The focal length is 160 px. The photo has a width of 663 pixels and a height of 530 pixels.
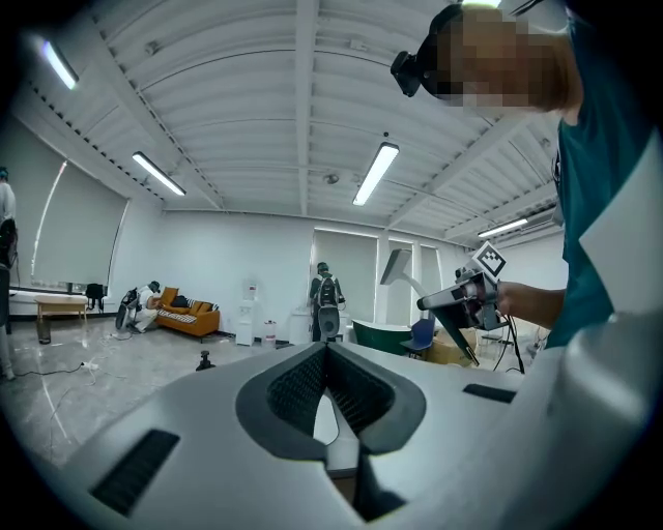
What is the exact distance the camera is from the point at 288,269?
10.826 ft

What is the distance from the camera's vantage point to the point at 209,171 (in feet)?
6.805

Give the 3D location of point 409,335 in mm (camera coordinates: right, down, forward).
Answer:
(1545, 1391, 2672)

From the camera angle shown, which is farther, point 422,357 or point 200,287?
point 200,287

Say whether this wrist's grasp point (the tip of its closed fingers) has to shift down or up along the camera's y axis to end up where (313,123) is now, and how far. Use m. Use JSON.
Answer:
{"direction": "up", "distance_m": 1.618}

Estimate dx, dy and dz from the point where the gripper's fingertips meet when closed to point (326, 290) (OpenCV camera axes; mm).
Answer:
(-52, 360, 2315)

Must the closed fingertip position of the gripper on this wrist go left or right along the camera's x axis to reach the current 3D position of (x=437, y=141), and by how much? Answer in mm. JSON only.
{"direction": "right", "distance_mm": 1280}

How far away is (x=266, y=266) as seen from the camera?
10.605 ft

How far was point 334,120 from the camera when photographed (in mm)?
1339

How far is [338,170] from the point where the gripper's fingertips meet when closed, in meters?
2.127

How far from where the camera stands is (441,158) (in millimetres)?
1600

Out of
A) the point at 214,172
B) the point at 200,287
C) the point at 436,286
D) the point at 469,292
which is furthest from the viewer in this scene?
the point at 436,286

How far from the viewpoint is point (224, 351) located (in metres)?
2.170

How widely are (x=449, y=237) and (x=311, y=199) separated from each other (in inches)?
149.82

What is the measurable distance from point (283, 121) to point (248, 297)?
2.935 metres

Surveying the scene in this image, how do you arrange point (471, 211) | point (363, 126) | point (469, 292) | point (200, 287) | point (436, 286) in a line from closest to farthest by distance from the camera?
point (469, 292), point (363, 126), point (471, 211), point (200, 287), point (436, 286)

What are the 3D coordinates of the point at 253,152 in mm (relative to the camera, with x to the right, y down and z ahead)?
(-1077, -1578, 1802)

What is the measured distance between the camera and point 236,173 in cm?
221.6

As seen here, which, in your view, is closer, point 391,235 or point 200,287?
point 200,287

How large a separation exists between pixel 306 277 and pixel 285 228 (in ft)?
4.029

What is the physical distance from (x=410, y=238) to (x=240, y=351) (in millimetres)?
4651

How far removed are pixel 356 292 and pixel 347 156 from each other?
8.923 feet

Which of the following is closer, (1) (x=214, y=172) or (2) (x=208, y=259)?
(1) (x=214, y=172)

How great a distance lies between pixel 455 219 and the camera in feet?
10.273

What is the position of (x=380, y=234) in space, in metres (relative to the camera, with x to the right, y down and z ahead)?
(1.297, -0.757, 3.828)

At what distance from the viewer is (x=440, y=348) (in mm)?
2066

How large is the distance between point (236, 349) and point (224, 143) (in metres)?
3.300
